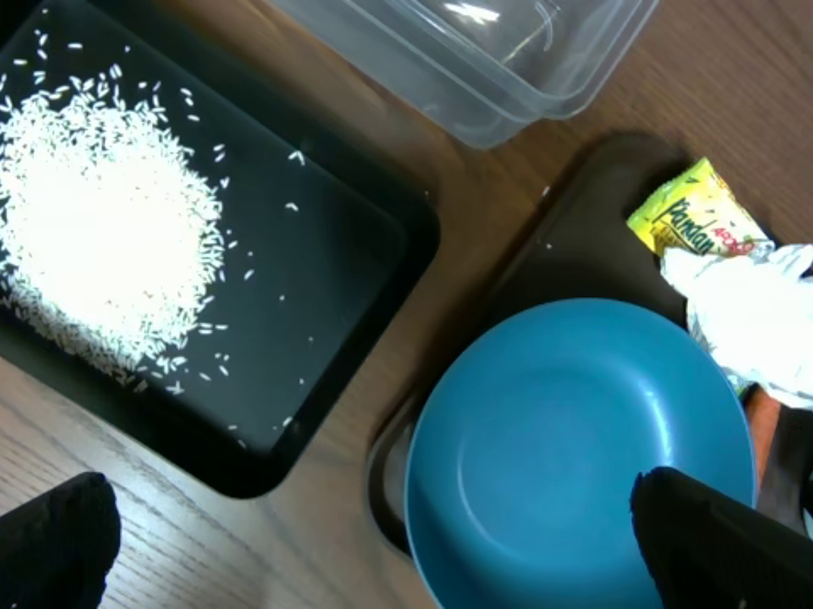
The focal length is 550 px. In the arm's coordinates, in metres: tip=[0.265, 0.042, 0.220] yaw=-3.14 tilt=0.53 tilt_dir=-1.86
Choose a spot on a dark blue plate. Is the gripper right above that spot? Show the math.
Dark blue plate: at (583, 398)
Spot straight below the gripper: (302, 381)
Offset right in the picture ≈ 0.173 m
Offset up in the picture ≈ -0.010 m
Picture right, in the arm's axes = (cos(yaw), sin(yaw)) = (cos(-3.14), sin(-3.14)) = (-1.000, -0.002)
Picture up, in the arm's axes = (-sin(yaw), cos(yaw)) = (0.002, -1.000)
Move = offset right × picture right + offset up × picture up = 0.173 × (-1.000, -0.002) + (-0.010) × (0.002, -1.000) = (-0.173, 0.010) m
Goal = tip + move = (0.265, 0.042) + (-0.173, 0.010) = (0.092, 0.052) m
Distance to move = √((-0.173)² + 0.010²) = 0.173 m
Lined up (within 0.02 m)? 0.173 ≥ 0.02, so no
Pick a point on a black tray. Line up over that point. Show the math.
Black tray: at (339, 254)
Spot straight below the gripper: (302, 381)
Offset right in the picture ≈ 0.020 m
Offset up in the picture ≈ 0.074 m
Picture right, in the arm's axes = (cos(yaw), sin(yaw)) = (cos(-3.14), sin(-3.14)) = (-1.000, -0.002)
Picture up, in the arm's axes = (-sin(yaw), cos(yaw)) = (0.002, -1.000)
Move = offset right × picture right + offset up × picture up = 0.020 × (-1.000, -0.002) + 0.074 × (0.002, -1.000) = (-0.020, -0.074) m
Goal = tip + move = (0.265, 0.042) + (-0.020, -0.074) = (0.245, -0.032) m
Distance to move = √((-0.020)² + (-0.074)²) = 0.077 m
Lined up already (within 0.02 m)? 0.077 ≥ 0.02, so no
